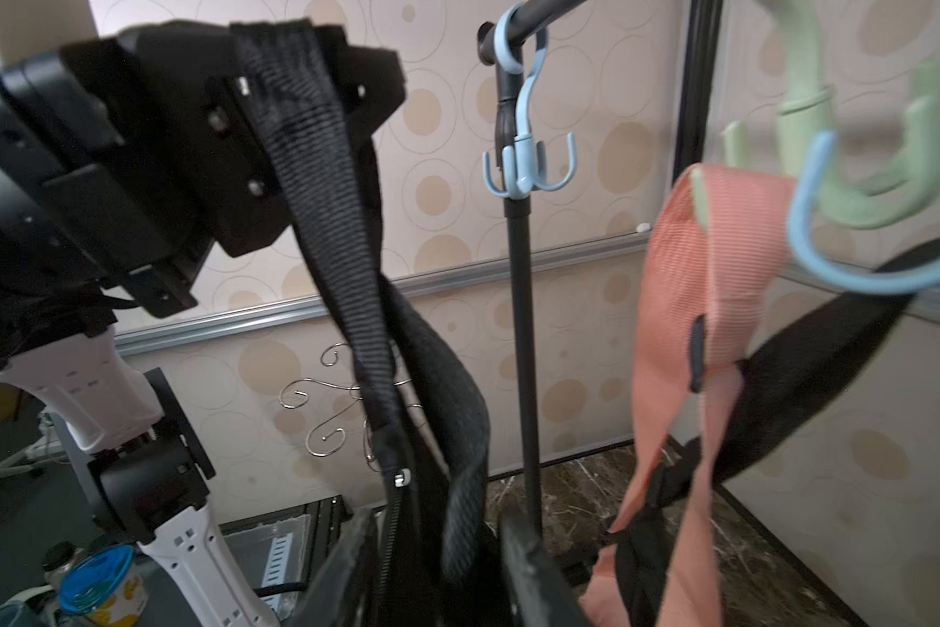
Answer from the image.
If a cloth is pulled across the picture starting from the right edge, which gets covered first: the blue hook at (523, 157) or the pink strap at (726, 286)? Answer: the pink strap
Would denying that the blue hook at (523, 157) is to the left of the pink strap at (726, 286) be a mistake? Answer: yes
